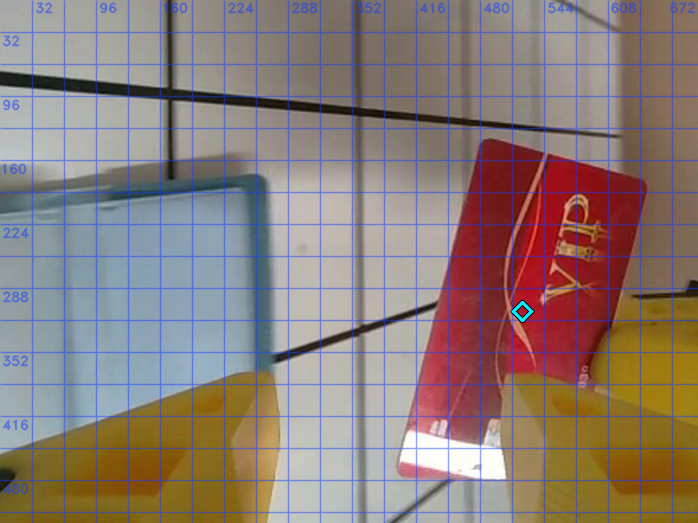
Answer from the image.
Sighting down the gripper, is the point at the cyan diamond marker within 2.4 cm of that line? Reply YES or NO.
NO

